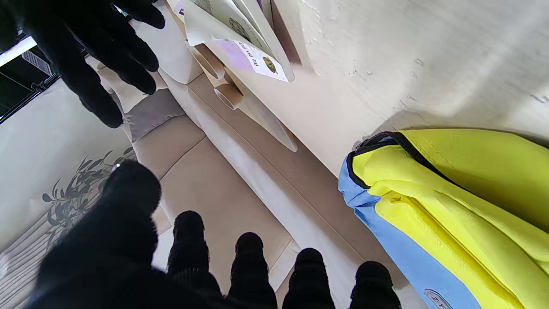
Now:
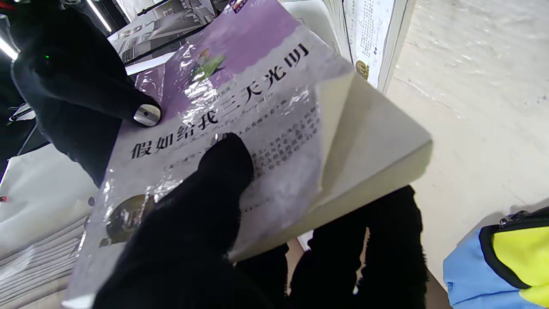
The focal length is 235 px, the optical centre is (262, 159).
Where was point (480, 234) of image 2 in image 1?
[347, 157]
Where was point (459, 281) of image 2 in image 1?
[344, 189]
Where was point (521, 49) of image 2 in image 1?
[337, 37]
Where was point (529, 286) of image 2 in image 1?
[369, 187]
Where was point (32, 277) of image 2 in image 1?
[19, 280]
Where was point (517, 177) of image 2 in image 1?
[360, 118]
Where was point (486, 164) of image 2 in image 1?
[344, 110]
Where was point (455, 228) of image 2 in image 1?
[344, 153]
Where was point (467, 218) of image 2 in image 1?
[347, 145]
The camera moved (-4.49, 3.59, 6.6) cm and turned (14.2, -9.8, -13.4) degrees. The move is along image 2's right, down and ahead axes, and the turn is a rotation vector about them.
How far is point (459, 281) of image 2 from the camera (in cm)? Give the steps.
In image 1: (344, 189)
Lens distortion: small
With the camera's turn undone = (344, 189) rotated by (-14.2, 9.8, 13.4) degrees = (383, 283)
Parallax in x = 383 - 459 = -76 px
Pixels from centre = 383 - 262 = 121 px
Depth = (focal length · move right - pixels from centre · move ahead) / parallax = (235 · (-4.49) - 121 · 6.6) / (-76) = (-1055.15 - 798.6) / (-76) = -1853.75 / (-76) = 24.4 cm
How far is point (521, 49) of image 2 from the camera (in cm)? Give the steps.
In image 1: (337, 37)
Lens distortion: too large to triangulate
Depth by eye ≈ 14.7 cm
